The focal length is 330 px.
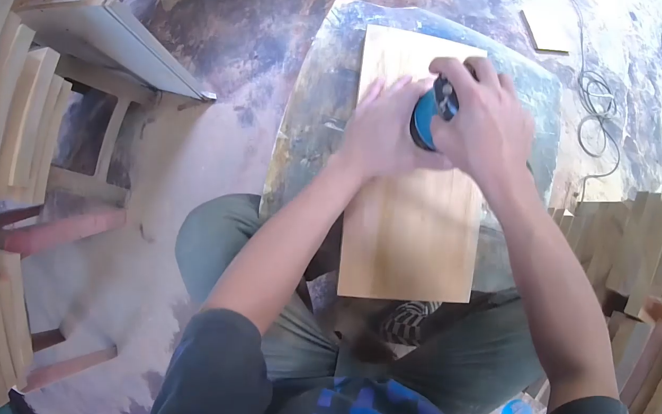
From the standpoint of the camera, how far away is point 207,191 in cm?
83.2

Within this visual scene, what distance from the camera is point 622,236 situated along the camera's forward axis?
0.413 metres

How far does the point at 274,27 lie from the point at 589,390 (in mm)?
1042

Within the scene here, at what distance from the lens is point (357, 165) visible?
383 millimetres

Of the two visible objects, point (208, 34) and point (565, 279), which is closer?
point (565, 279)

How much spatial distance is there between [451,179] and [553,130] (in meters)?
0.252

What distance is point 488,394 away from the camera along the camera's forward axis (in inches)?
16.54

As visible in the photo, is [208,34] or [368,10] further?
[208,34]

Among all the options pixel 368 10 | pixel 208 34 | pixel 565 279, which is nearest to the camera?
pixel 565 279

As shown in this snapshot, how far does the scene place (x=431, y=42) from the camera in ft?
1.453

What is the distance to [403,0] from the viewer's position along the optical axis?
85.5 centimetres

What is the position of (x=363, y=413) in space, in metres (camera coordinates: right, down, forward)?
(0.034, 0.248, 0.335)

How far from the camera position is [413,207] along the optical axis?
0.436 metres

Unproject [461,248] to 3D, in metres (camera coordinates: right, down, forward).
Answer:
(0.185, 0.058, 0.435)

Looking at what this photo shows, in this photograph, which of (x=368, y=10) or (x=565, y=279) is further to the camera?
(x=368, y=10)

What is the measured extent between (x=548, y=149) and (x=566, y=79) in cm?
69.0

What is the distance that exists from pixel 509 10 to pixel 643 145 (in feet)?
2.726

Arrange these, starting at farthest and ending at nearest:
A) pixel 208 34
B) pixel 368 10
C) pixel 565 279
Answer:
1. pixel 208 34
2. pixel 368 10
3. pixel 565 279

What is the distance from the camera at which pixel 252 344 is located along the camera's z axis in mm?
291

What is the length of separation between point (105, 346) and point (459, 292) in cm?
106.4

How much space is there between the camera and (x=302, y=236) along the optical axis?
34.6 centimetres

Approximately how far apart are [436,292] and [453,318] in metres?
0.145

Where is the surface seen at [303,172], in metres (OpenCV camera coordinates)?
(-0.040, -0.050, 0.466)
